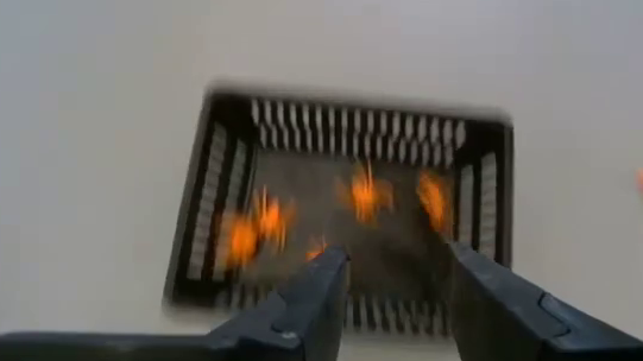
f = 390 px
pixel (547, 358) z-depth	5.1 centimetres.
pixel (253, 125) z distance from camera	22.4 centimetres.
pixel (626, 73) depth (from camera)	25.1 centimetres.
